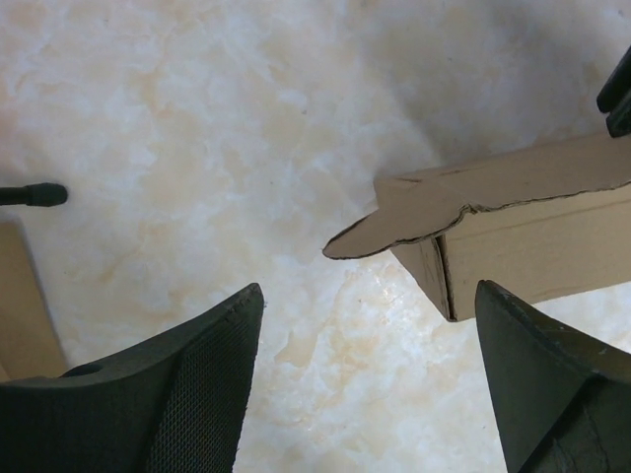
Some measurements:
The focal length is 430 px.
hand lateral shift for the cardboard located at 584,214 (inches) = 3.5 to the right
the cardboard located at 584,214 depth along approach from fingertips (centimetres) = 4.2
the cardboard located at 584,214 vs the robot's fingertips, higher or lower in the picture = higher
